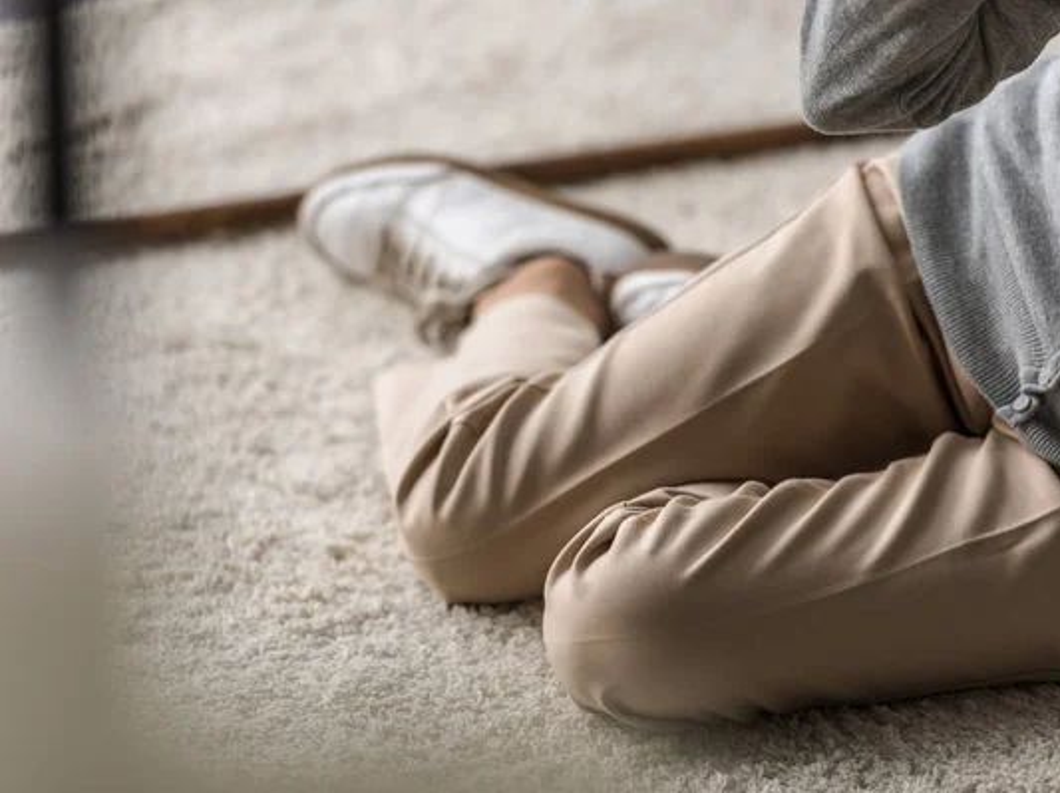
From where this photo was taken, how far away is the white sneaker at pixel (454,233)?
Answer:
1.68 meters.
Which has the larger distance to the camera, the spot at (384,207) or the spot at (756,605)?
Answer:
The spot at (384,207).
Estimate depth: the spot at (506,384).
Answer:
1.44 meters.
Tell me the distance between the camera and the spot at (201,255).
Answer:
1.84 meters.
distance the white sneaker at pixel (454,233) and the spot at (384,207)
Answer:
0.08 meters.
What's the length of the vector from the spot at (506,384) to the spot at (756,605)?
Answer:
0.25 meters.
